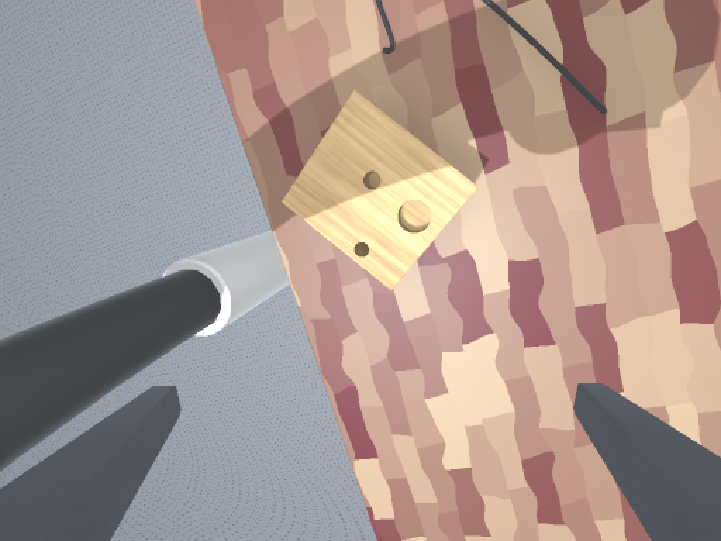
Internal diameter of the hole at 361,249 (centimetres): 1.2
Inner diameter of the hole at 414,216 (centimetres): 2.6
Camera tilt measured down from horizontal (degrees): 70
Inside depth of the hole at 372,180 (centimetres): 2.1
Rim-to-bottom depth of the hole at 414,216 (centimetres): 1.4
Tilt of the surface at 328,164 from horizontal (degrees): 0
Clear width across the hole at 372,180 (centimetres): 1.4
